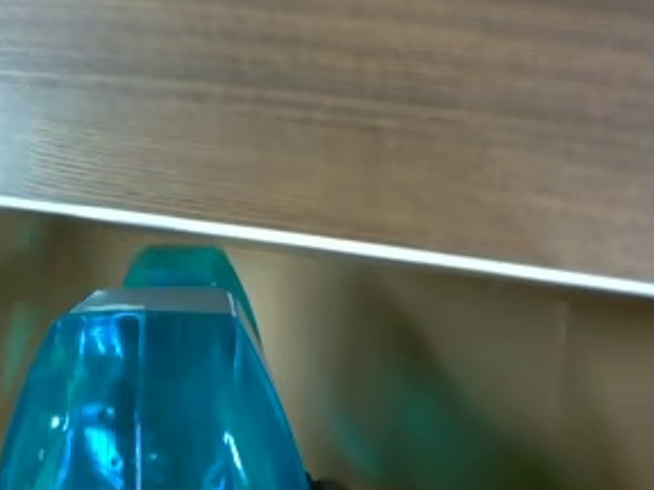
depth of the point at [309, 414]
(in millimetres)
271
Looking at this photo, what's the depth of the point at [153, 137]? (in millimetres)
271
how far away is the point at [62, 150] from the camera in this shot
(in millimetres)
268
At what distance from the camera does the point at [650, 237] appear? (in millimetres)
283
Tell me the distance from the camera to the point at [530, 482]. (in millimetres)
277
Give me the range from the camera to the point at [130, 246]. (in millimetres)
269
